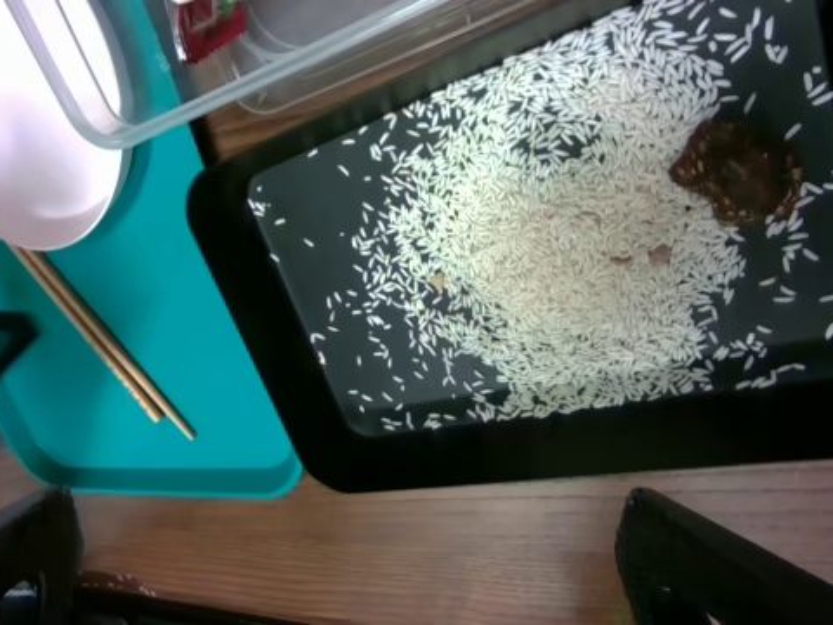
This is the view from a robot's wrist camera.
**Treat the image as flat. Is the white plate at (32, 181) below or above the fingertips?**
Above

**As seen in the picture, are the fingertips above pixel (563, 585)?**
Yes

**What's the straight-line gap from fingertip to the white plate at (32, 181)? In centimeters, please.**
Approx. 35.2 cm

